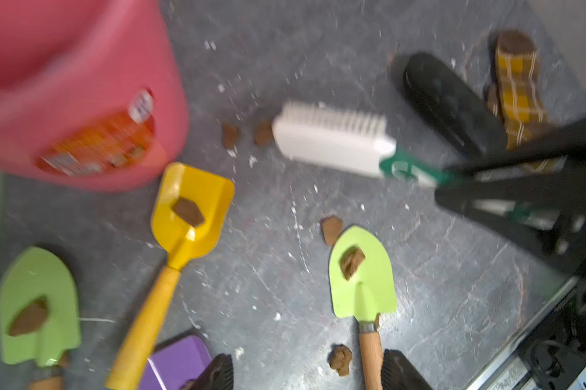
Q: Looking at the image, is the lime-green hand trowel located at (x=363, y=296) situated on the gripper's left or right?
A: right
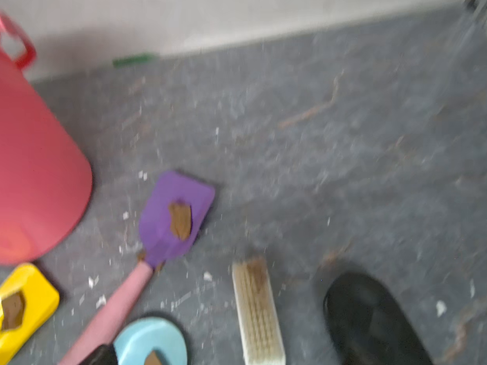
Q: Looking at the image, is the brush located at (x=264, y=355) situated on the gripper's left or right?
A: right
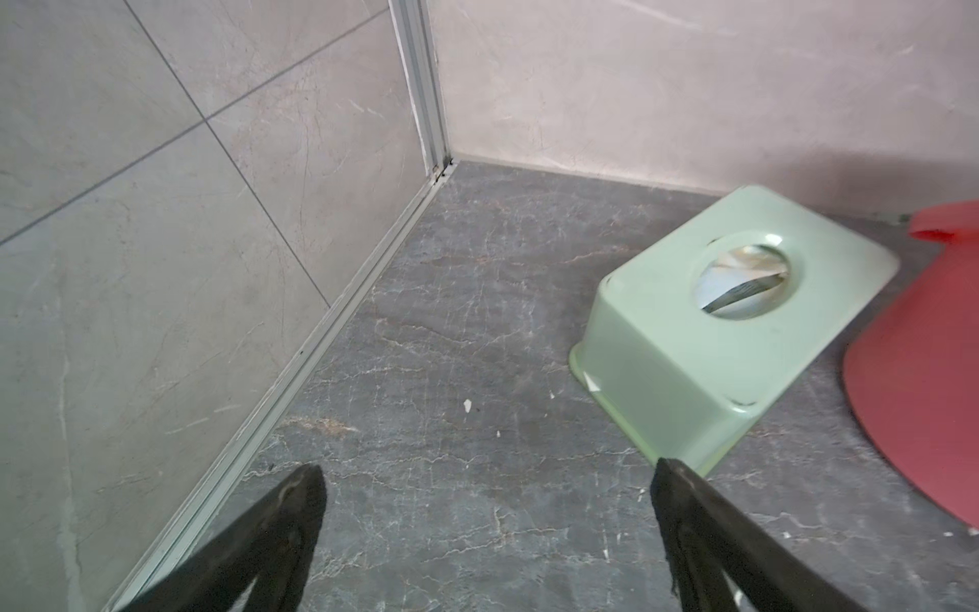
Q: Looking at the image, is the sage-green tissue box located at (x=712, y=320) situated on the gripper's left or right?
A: right
